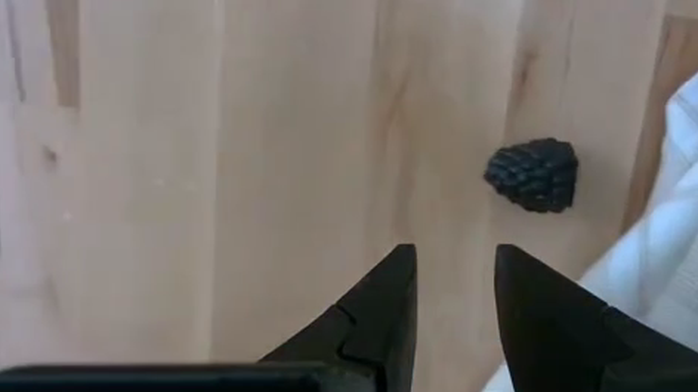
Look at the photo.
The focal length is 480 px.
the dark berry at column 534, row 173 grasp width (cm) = 2.8
